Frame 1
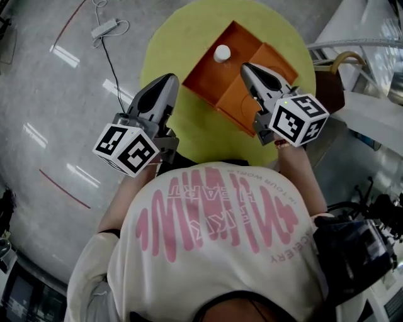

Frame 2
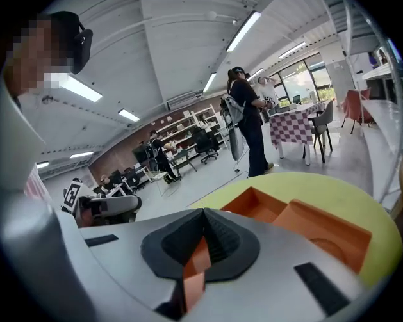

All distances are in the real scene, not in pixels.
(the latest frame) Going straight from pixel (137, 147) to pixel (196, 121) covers 3.1 metres.
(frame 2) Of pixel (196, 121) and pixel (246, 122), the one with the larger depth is pixel (196, 121).
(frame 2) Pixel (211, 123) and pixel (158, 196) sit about 4.0 metres from each other.
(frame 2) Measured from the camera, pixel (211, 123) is 4.7 metres away.
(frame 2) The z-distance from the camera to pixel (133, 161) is 4.6 metres.
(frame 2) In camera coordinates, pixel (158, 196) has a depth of 2.5 metres.
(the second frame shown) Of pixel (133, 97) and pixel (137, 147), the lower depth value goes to pixel (133, 97).
